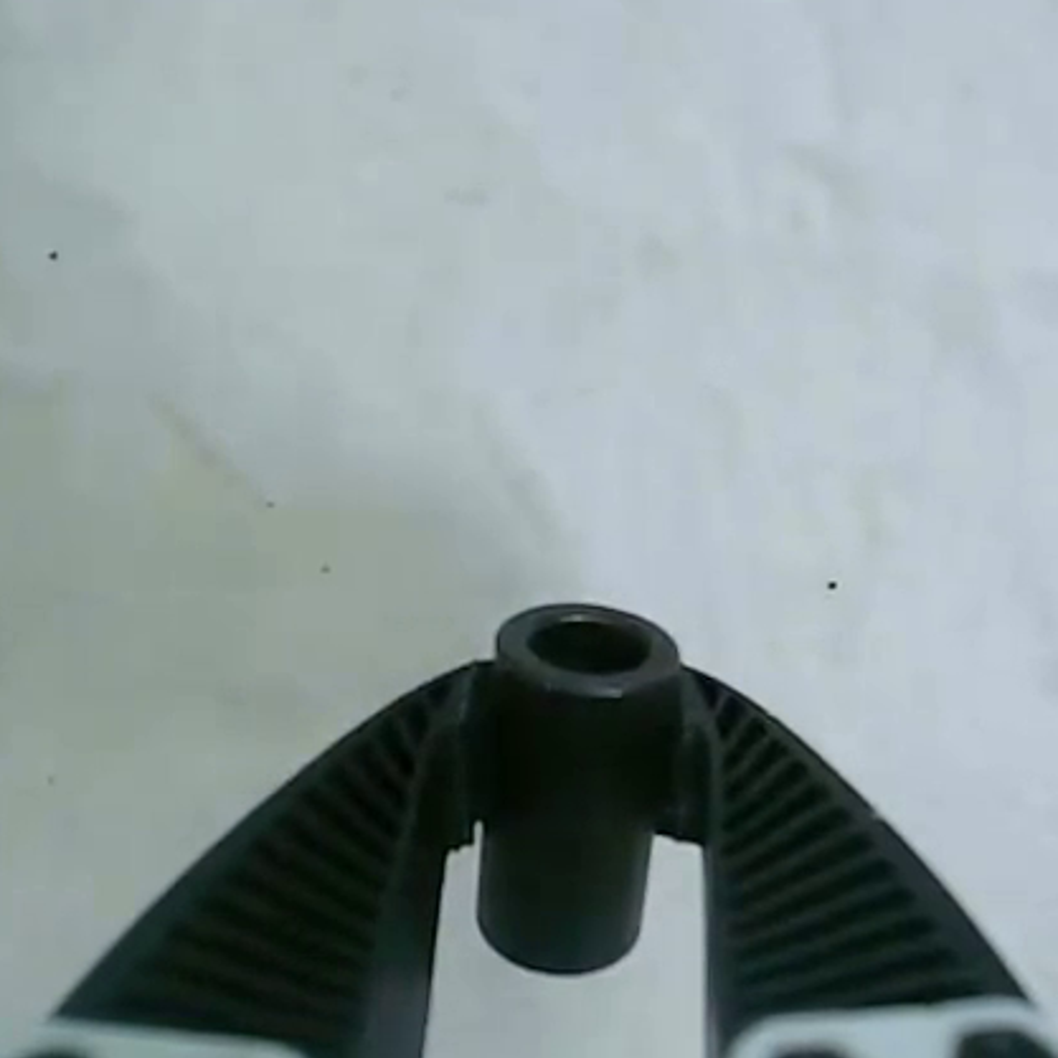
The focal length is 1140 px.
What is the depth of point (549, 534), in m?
0.157
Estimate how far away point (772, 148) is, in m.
0.149
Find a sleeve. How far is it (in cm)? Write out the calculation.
Pixel: (574, 830)
Opposite edges: (580, 973), (609, 609)
Span in pixels = √((609 - 580)² + (973 - 609)²) = 365 px
True span ≈ 4.2 cm
Depth = focal length × true span / span in pixels = 1140 × 4.2 / 365 = 13.1 cm
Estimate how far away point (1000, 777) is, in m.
0.167
